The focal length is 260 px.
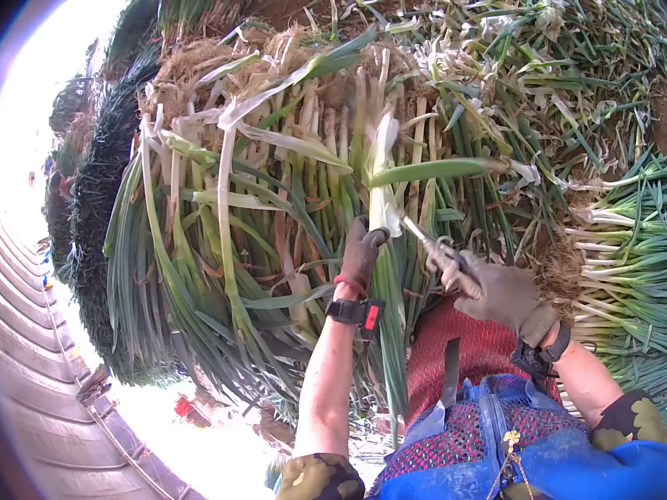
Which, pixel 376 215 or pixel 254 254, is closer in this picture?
pixel 376 215

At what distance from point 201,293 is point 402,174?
0.552 m

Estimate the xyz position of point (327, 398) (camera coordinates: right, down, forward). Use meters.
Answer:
(-0.013, 0.209, 0.323)

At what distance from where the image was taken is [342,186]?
60.8cm

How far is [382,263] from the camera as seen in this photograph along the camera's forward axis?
1.478 feet

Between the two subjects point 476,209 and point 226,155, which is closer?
point 226,155

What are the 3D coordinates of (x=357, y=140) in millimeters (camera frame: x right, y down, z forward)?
(56, -274, 601)

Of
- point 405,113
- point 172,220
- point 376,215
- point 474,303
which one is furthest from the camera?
point 405,113

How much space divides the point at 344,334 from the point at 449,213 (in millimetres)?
408

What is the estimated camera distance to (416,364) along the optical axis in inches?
22.50

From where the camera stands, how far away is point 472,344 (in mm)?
542

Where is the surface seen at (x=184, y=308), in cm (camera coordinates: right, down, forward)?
(-37.8, 14.1, 55.7)

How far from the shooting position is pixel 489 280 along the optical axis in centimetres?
31.0

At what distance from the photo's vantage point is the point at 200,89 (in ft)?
1.611

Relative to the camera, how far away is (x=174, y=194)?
19.29 inches

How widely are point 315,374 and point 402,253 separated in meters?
0.375

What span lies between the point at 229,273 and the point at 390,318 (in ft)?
1.137

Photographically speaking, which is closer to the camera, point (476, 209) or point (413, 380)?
point (413, 380)

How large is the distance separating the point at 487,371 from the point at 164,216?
0.834 metres

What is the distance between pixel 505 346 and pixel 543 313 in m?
0.301

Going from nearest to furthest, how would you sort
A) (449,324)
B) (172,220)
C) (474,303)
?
(474,303), (172,220), (449,324)

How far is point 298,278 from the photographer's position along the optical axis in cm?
57.8

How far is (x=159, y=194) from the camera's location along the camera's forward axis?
1.698 feet
